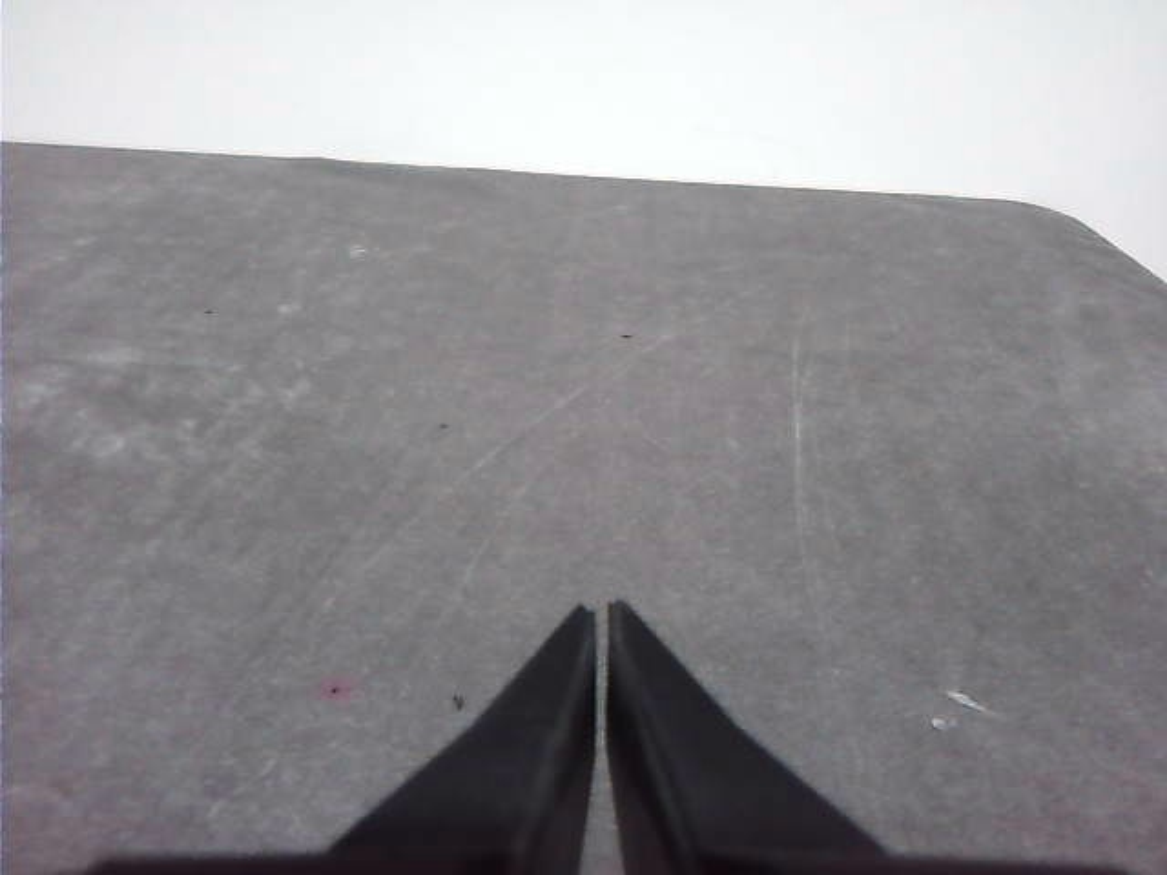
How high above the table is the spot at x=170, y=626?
0.0 cm
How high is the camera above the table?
20.6 cm
